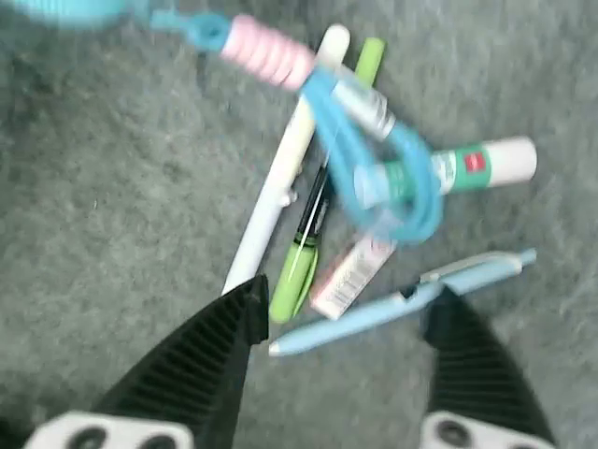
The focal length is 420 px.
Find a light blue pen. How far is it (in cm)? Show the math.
Position in the image: (420, 291)
Edge pixels: (269, 349), (534, 250)
Span in pixels = √((534 - 269)² + (349 - 250)²) = 283 px
True span ≈ 14.7 cm
Depth = focal length · true span / span in pixels = 420 · 14.7 / 283 = 21.8 cm
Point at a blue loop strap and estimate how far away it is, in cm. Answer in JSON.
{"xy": [427, 194], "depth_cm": 19.1}
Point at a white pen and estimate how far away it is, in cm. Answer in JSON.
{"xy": [281, 179], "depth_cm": 19.3}
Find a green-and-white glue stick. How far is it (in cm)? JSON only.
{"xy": [467, 168], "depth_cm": 19.3}
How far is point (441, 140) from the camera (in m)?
0.203
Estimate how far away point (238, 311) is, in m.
0.115
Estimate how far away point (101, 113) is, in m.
0.188
